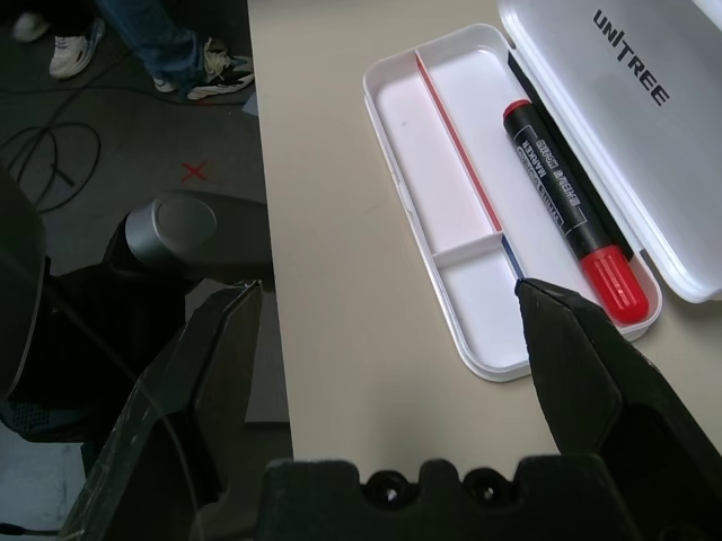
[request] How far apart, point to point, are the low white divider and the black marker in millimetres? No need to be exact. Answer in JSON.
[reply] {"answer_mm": 50}
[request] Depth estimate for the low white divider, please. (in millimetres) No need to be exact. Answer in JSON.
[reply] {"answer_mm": 211}
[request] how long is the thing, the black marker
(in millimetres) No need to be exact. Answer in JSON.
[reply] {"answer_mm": 123}
